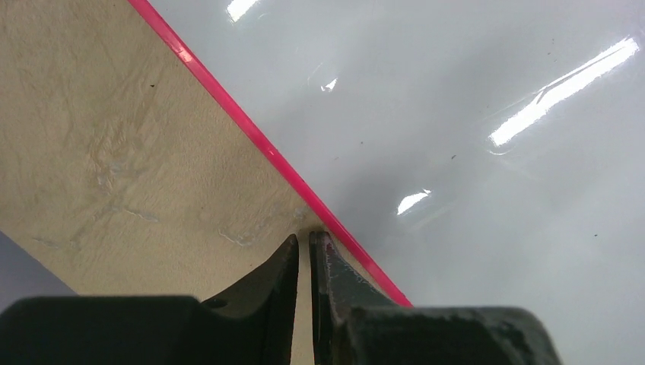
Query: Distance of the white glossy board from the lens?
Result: Approximately 4.9 in.
